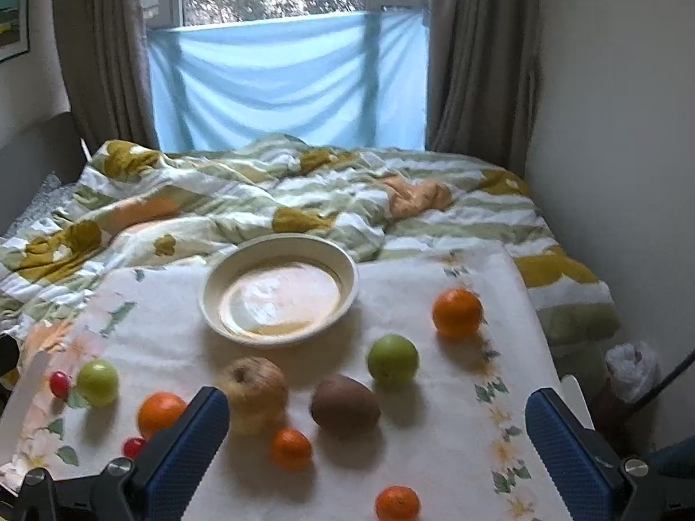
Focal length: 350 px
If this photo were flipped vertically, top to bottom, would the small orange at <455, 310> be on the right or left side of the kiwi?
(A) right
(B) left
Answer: A
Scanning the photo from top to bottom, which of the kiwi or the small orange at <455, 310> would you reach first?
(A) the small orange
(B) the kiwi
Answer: A
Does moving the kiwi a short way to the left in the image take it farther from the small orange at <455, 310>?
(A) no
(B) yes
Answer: B
